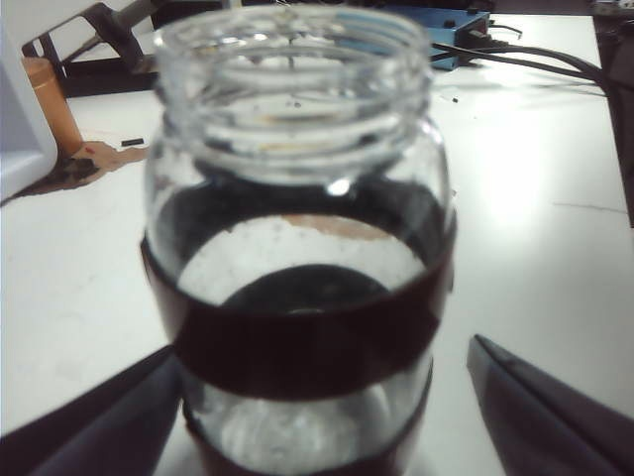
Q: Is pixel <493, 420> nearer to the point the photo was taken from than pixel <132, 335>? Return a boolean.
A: true
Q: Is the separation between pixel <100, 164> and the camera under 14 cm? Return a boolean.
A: false
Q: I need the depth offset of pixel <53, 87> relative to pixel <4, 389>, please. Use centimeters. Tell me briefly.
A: Measured from the camera, pixel <53, 87> sits behind pixel <4, 389> by 14.8 cm.
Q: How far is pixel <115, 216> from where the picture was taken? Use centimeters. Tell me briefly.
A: The z-distance from the camera to pixel <115, 216> is 27.6 cm.
